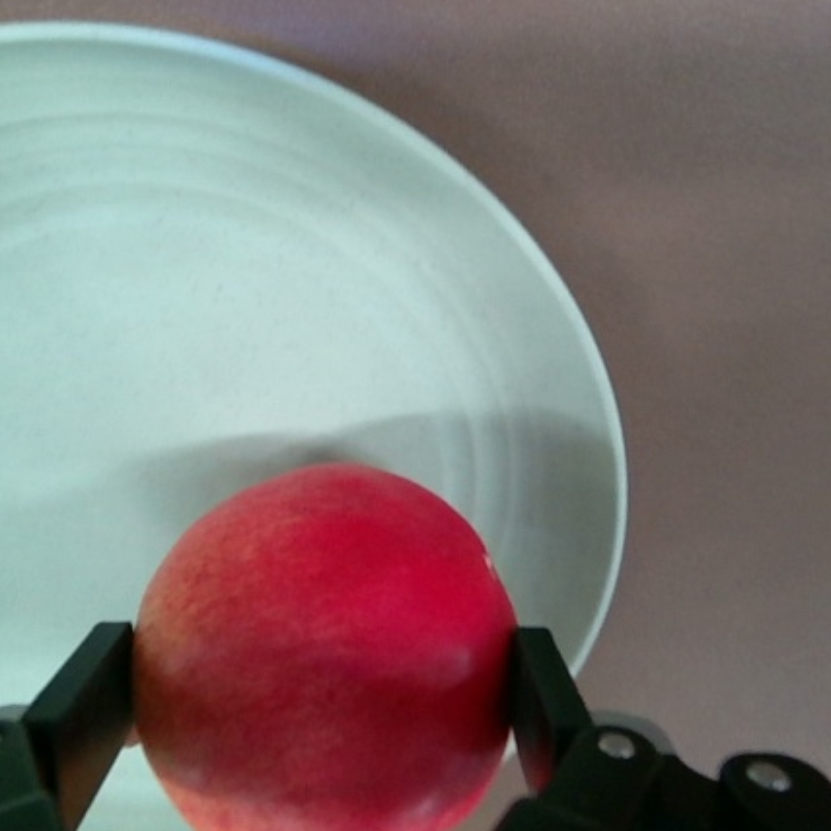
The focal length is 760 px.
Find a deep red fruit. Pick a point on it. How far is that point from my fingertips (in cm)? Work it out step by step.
Where the fingertips would meet: pixel (329, 652), depth ≈ 16.4 cm
Deep red fruit: pixel (324, 629), depth ≈ 12.9 cm
Ahead = object depth − fingertip depth = 12.9 − 16.4 = -3.5 cm
Right of the fingertips ≈ 0.1 cm
Down from the fingertips ≈ -1.7 cm
Distance = √(ahead² + right² + down²) = √((-3.5)² + 0.1² + (-1.7)²) = 3.9 cm
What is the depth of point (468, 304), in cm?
17.5
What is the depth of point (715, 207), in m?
0.175
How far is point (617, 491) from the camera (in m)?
0.176
